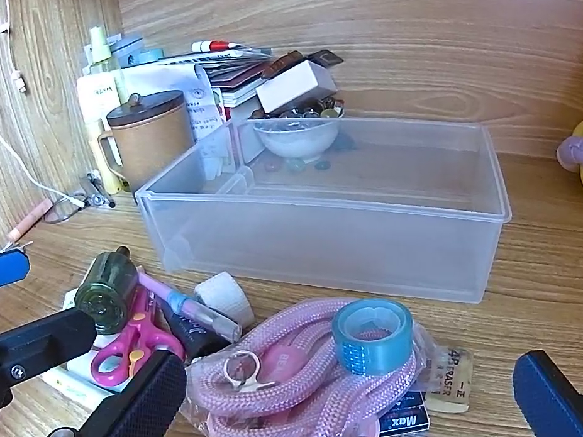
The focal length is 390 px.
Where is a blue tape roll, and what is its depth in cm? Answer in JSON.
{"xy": [373, 336], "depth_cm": 18.6}
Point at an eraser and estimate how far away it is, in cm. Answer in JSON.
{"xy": [454, 380], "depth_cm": 19.5}
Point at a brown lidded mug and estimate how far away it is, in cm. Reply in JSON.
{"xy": [149, 134], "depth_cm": 34.1}
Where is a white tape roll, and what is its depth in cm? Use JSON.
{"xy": [227, 295], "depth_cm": 22.9}
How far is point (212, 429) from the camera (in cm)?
14.0
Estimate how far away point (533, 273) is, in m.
0.275
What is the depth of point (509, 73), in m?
0.392
